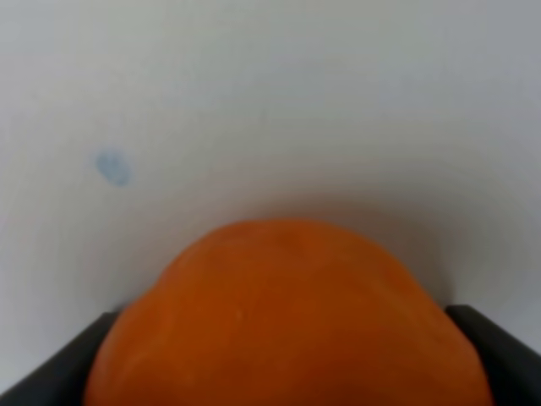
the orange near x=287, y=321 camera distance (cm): 8
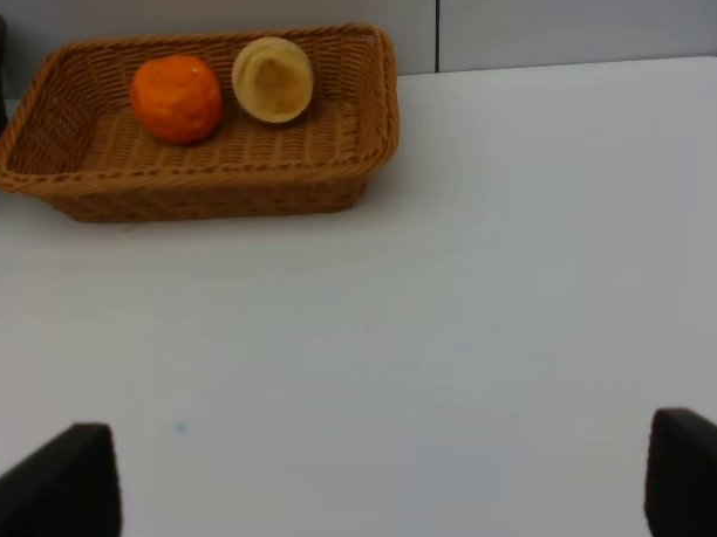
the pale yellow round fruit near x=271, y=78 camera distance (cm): 57
